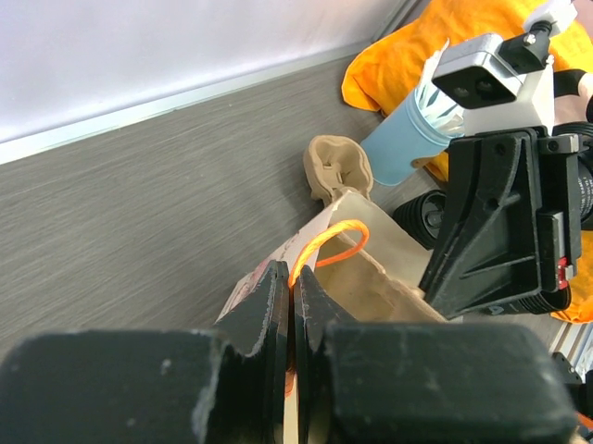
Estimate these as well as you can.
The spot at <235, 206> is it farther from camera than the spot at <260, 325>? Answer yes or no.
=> Yes
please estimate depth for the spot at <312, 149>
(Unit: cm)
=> 54.2 cm
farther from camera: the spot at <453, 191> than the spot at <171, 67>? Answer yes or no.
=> No
